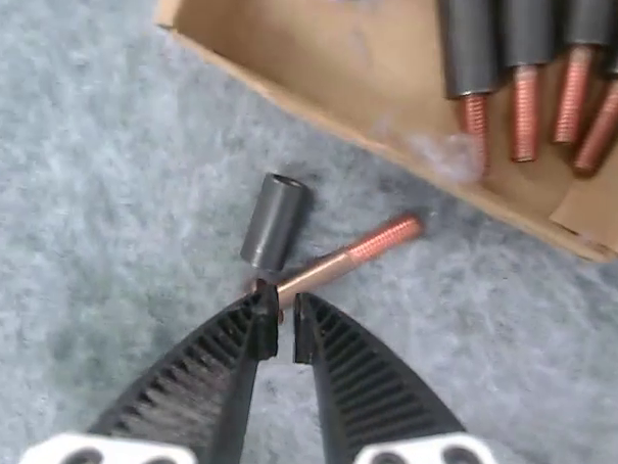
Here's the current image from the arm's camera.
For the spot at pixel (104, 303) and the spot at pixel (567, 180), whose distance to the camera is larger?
That would be the spot at pixel (104, 303).
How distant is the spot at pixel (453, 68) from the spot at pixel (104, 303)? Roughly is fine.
Best guess: 17 centimetres.
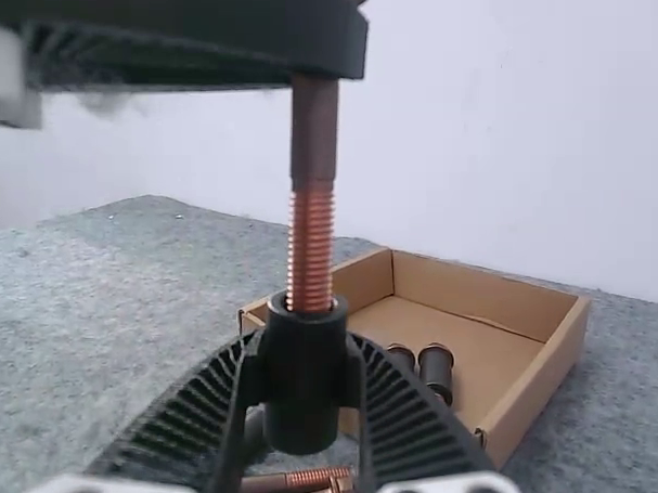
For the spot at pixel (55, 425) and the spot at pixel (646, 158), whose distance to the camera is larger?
That would be the spot at pixel (646, 158).
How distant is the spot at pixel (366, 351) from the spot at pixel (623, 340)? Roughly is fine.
Best guess: 27 centimetres.
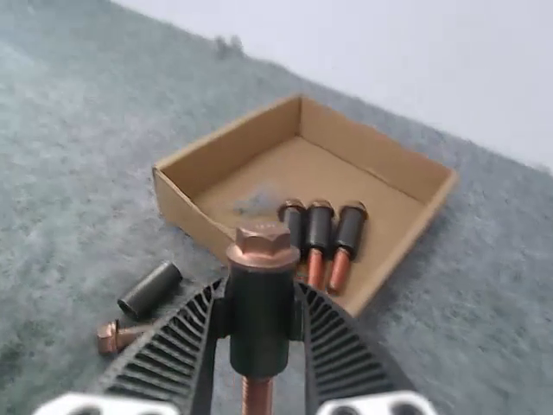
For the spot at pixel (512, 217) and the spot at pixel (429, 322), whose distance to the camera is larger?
That would be the spot at pixel (512, 217).
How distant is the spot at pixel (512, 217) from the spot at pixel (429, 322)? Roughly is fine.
Best guess: 13 centimetres.
